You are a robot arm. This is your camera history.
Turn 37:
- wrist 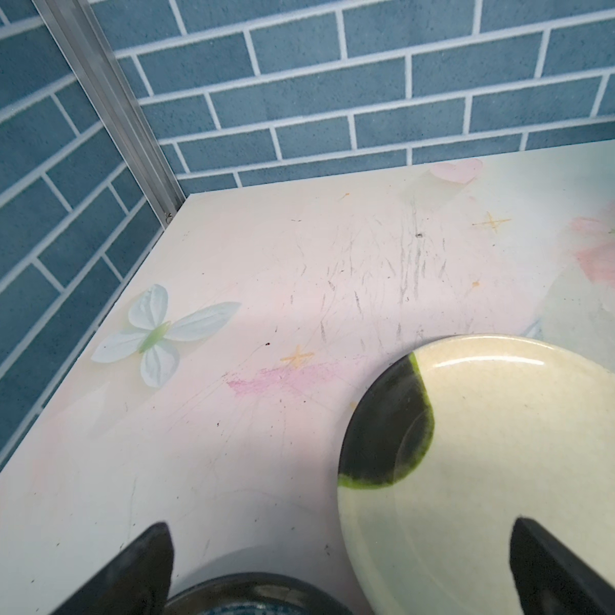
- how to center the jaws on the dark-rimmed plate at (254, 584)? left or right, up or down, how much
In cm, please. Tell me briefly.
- 3.6 centimeters to the left and 6.6 centimeters down.
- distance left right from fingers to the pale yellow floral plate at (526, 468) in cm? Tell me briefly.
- From here, 8.9 centimeters to the right.
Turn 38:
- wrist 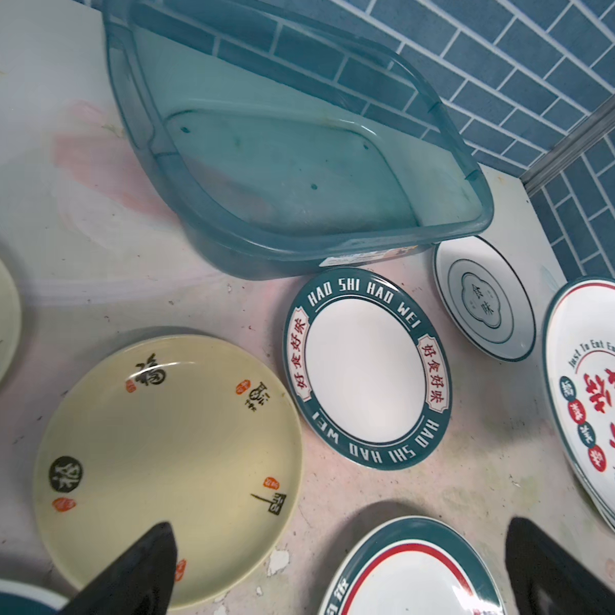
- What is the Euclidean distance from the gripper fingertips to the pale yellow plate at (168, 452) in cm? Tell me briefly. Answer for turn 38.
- That's about 17.2 centimeters.
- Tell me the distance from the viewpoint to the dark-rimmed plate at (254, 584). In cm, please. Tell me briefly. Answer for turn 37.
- 14.4 centimeters.
